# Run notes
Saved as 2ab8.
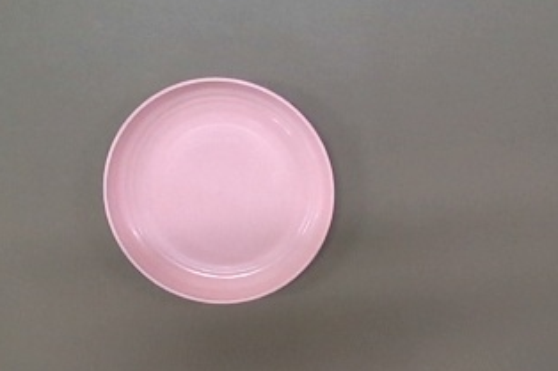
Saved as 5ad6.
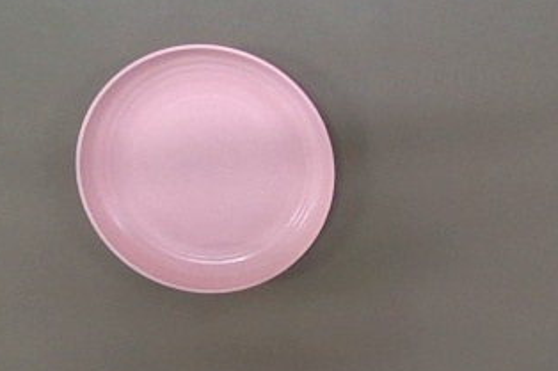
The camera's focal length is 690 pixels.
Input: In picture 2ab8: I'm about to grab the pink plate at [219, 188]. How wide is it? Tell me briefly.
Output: I'd say 0.199 metres.
